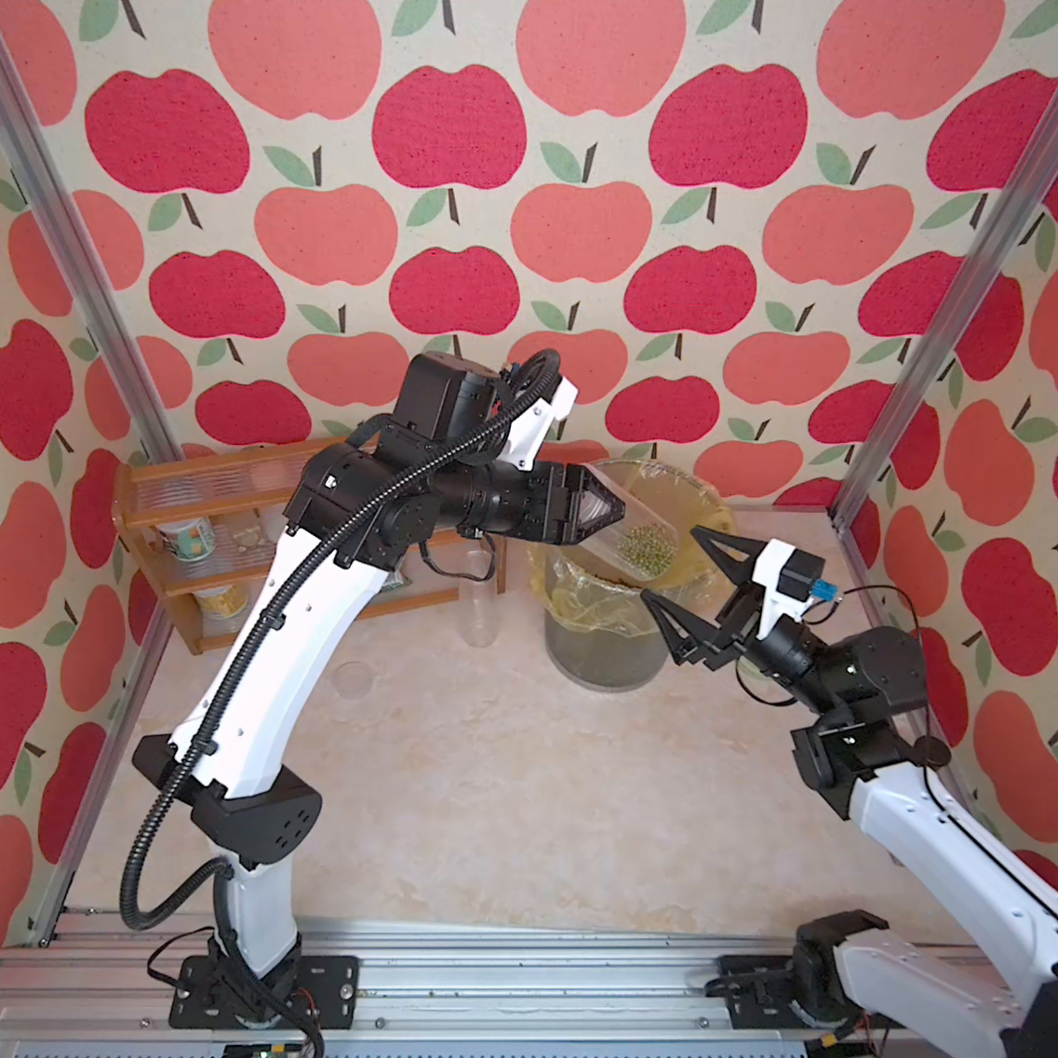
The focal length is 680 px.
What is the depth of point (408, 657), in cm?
103.8
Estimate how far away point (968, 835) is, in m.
0.503
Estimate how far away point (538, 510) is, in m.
0.547
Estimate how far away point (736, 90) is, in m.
0.799
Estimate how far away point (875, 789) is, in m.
0.553
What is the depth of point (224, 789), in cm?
44.2
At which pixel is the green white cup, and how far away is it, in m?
(194, 540), 0.929 m
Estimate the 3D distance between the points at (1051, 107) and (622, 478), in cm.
63.2
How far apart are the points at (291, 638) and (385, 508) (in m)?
0.105
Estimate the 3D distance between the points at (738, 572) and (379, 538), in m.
0.402
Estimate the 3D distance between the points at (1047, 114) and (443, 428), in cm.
86.4
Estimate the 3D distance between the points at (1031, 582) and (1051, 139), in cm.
51.3
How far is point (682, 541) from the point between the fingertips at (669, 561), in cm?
2.4
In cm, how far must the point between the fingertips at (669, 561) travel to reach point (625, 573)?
4.3
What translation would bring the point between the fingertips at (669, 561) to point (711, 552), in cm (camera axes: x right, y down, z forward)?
4.9, -1.0, 2.5
